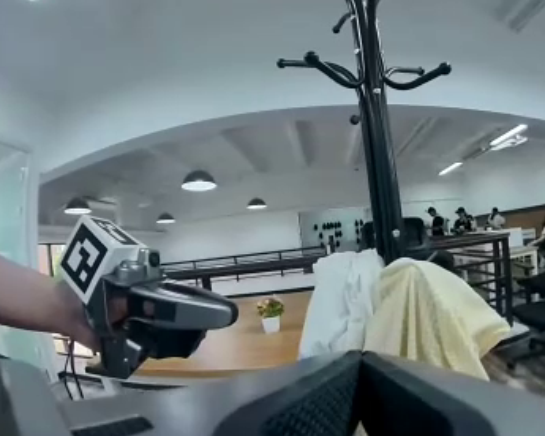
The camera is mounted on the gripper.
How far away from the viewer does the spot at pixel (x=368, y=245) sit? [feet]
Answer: 3.4 ft
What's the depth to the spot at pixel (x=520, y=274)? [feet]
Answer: 4.6 ft
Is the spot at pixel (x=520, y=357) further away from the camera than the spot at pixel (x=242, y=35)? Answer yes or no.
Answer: no
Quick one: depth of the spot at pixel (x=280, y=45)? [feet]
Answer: 6.4 ft
